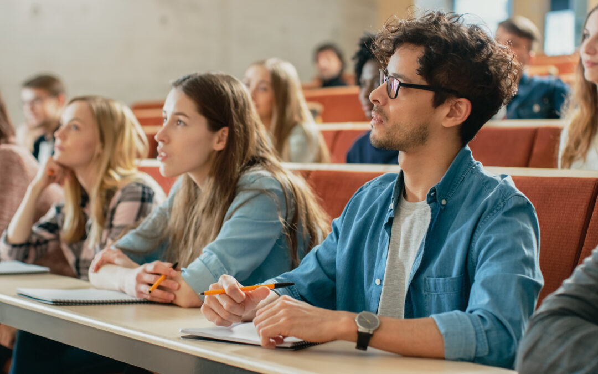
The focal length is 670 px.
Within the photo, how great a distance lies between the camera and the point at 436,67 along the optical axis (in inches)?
49.6

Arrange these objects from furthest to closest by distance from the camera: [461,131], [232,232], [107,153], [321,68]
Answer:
[321,68] > [107,153] > [232,232] > [461,131]

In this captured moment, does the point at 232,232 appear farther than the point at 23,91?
No

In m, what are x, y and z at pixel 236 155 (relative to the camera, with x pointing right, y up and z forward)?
(-0.17, 0.09, 1.82)

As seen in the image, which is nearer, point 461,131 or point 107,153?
point 461,131

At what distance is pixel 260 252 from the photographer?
1.66 meters

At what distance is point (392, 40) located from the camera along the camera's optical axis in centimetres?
133

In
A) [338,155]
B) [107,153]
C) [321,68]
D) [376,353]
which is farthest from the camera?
[321,68]

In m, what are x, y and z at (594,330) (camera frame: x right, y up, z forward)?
(0.37, -0.18, 0.85)

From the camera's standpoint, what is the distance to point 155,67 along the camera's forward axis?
6.73 m

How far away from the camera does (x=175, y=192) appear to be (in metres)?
2.00

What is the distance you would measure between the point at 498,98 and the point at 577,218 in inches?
12.9

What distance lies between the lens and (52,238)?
7.89ft

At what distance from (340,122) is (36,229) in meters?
2.77

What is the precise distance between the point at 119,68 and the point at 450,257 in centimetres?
574

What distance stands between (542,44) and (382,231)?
7.48 m

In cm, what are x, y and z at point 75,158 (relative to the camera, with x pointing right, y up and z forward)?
(-76, 10, 229)

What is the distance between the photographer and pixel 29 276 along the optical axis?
192 centimetres

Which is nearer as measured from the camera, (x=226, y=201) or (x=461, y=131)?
(x=461, y=131)

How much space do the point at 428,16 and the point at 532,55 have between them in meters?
2.94

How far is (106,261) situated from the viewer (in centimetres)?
179

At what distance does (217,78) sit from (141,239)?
1.66ft

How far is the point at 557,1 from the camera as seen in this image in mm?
7930
